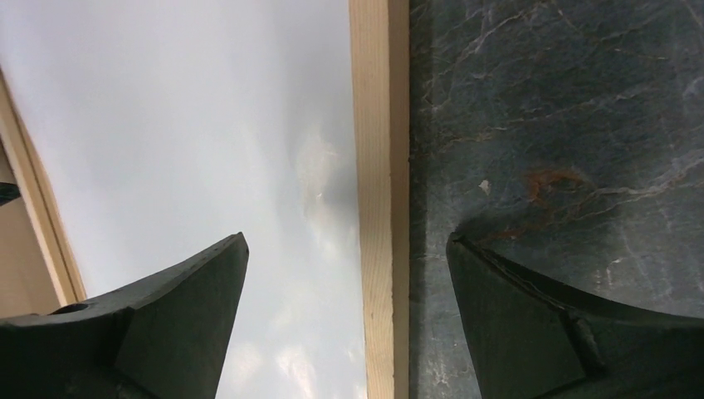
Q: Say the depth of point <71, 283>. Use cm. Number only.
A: 34.9
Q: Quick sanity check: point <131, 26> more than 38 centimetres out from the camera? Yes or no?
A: No
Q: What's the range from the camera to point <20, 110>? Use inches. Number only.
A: 11.8
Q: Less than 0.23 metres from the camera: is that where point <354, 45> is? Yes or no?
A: Yes
